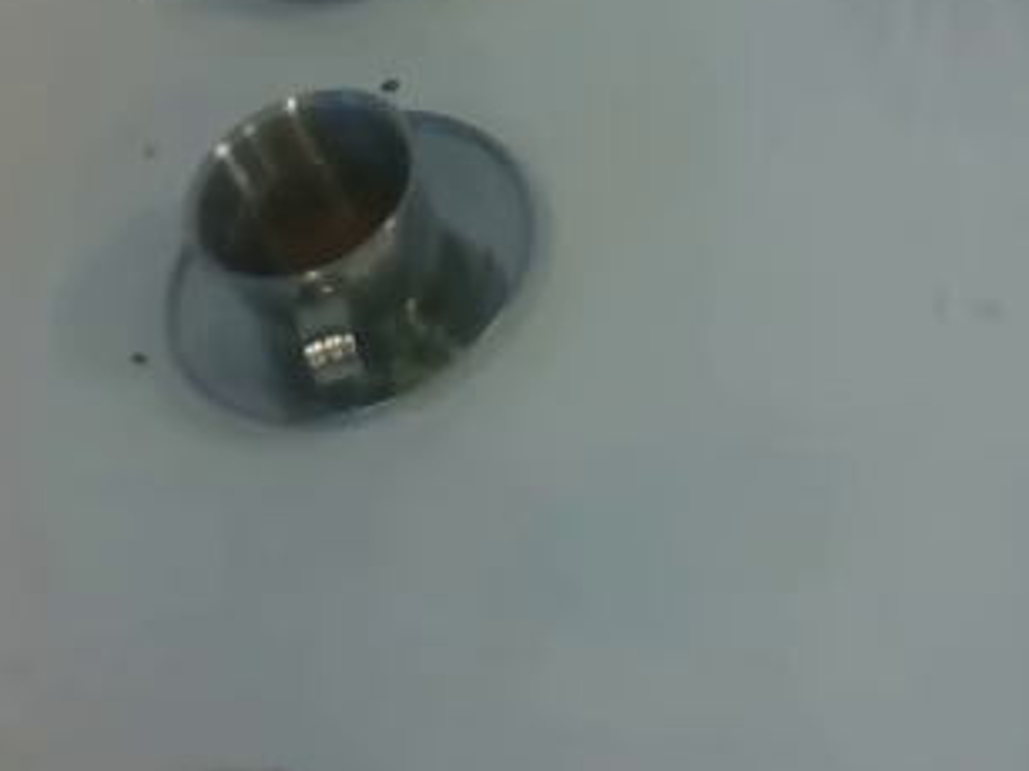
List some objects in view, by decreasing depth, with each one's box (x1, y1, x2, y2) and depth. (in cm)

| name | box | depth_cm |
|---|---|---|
| metal saucer | [168, 111, 536, 426] | 50.6 |
| metal cup | [188, 91, 442, 399] | 47.6 |

